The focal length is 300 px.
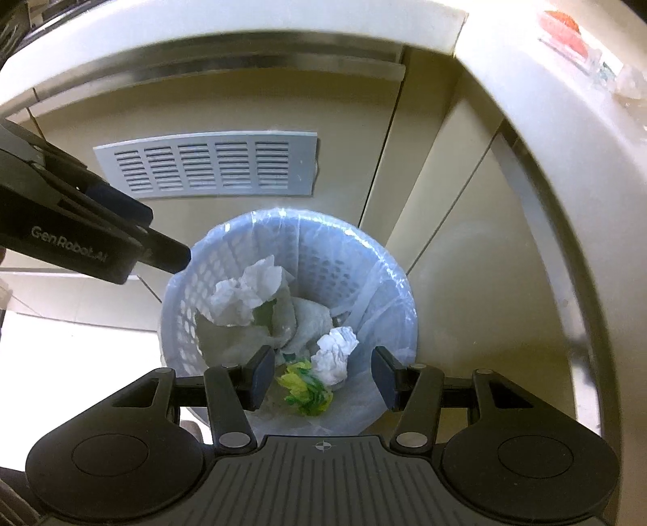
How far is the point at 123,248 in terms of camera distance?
102 mm

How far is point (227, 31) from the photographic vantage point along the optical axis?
0.436 ft

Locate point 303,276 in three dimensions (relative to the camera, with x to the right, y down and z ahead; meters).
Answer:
(-0.019, -0.002, 0.385)

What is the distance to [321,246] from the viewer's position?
0.344m

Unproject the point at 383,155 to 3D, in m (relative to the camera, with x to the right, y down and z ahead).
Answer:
(0.059, -0.111, 0.256)

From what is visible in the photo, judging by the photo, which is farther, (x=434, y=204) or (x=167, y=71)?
(x=434, y=204)

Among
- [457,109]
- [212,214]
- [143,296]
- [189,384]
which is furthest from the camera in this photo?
[143,296]

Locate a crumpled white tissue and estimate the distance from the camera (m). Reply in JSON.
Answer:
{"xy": [246, 297], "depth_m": 0.324}

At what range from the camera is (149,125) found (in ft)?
0.694

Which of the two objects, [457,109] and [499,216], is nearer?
[499,216]

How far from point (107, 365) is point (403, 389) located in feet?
3.136

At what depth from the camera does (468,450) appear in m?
0.048

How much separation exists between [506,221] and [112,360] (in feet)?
3.230

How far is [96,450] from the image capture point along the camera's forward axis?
42 millimetres

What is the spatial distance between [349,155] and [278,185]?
7.8cm

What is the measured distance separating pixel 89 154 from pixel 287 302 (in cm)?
28.3

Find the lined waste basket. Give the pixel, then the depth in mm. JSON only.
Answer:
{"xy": [383, 279], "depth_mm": 306}

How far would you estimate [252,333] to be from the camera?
321 millimetres

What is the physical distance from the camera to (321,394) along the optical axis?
0.309 meters

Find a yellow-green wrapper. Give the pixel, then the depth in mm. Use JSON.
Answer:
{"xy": [307, 391], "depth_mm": 306}

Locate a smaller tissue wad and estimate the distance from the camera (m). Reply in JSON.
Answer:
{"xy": [336, 357], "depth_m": 0.331}
